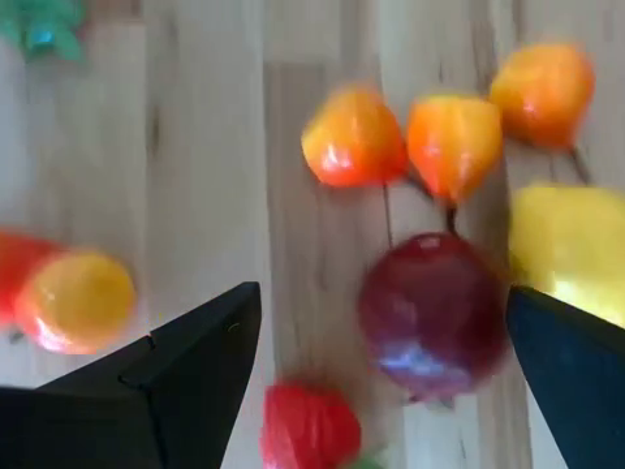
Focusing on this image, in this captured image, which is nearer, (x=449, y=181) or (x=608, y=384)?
(x=608, y=384)

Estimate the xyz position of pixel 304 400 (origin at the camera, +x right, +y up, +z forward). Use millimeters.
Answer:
(-2, -52, 133)

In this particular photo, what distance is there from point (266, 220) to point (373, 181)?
4.1 cm

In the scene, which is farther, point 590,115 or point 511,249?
point 590,115

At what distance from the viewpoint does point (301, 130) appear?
156mm

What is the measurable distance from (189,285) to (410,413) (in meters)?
0.09

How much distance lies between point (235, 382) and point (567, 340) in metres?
0.07

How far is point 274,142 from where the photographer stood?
157 mm

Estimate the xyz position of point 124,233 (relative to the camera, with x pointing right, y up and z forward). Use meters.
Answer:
(-0.067, 0.000, 0.157)

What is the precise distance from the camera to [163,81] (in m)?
0.16

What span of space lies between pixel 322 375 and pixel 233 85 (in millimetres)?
110

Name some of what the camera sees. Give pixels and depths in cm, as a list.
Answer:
- red strawberry (310, 424): 12.7 cm
- dark-red plum (435, 313): 10.8 cm
- yellow lemon (594, 261): 10.9 cm

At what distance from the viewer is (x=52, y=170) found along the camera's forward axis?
0.16 m

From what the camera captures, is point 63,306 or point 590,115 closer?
point 63,306

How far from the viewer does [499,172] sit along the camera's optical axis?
15.0 centimetres

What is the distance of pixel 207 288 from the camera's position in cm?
15.3

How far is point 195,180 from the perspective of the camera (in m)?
0.16

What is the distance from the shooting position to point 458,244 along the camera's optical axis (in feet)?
0.39
